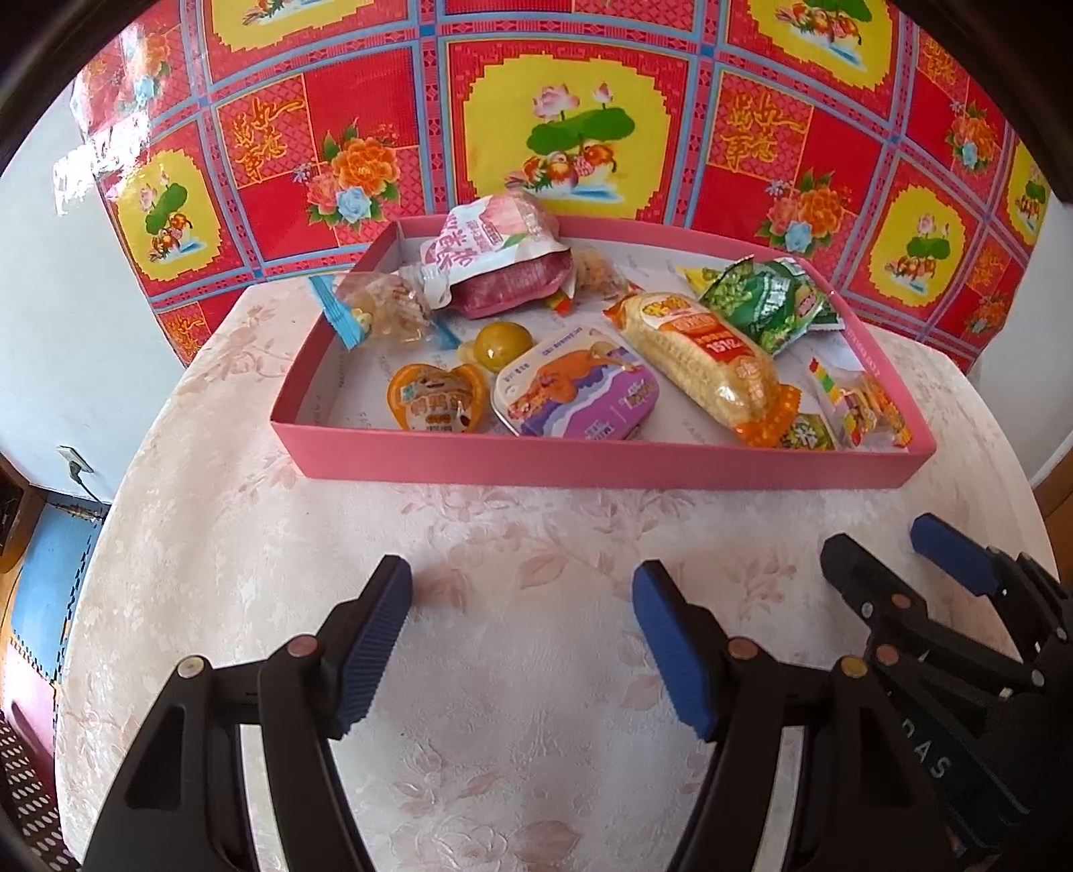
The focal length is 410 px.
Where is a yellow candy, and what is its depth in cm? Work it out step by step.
Location: (501, 343)
Edges: (476, 360), (522, 326)
Span in pixels = √((522 − 476)² + (360 − 326)²) = 57 px
Actual span ≈ 2.4 cm
Distance = focal length × actual span / span in pixels = 410 × 2.4 / 57 = 17.3 cm
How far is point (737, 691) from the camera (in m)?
0.061
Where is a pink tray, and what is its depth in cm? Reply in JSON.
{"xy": [326, 452], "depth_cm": 12.6}
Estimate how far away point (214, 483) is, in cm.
13.9
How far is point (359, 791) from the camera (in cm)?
8.1
